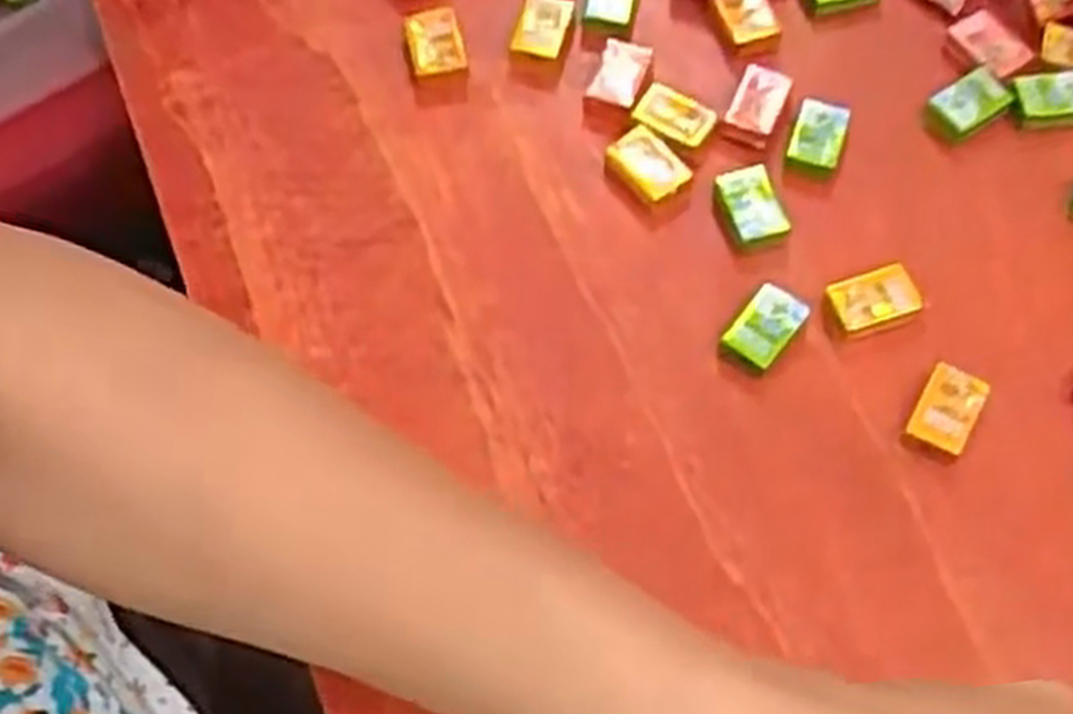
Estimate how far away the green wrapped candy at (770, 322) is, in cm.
34.9
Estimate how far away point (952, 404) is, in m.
0.338
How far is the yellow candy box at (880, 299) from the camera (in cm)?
35.5
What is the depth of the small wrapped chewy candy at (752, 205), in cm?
36.3
